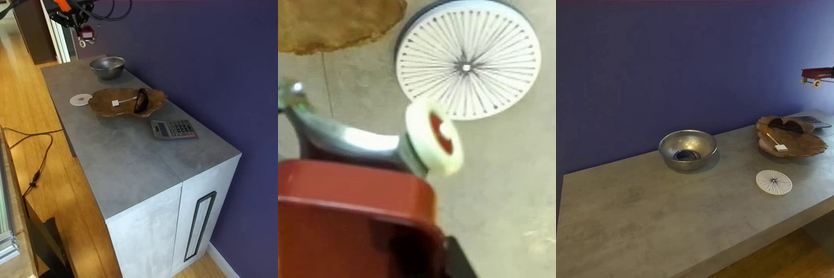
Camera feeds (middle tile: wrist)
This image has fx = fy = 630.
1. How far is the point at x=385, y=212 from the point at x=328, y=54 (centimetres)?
About 35.9 cm, straight-line.
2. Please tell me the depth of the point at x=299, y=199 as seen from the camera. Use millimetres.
Somewhere near 151 mm.
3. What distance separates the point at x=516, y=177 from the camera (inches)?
22.8 in from the camera.
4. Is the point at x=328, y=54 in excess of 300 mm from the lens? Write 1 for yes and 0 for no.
1
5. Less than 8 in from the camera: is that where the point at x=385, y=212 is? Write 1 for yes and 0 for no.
1
